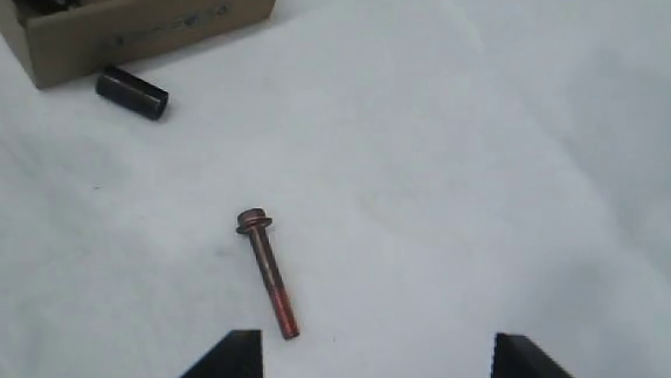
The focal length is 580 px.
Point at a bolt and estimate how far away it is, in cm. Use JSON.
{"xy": [268, 273], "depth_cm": 31.1}
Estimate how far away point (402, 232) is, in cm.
36.6
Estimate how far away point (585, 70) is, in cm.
49.7
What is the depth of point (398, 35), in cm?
42.9
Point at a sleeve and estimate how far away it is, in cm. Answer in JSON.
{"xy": [132, 91], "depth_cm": 31.5}
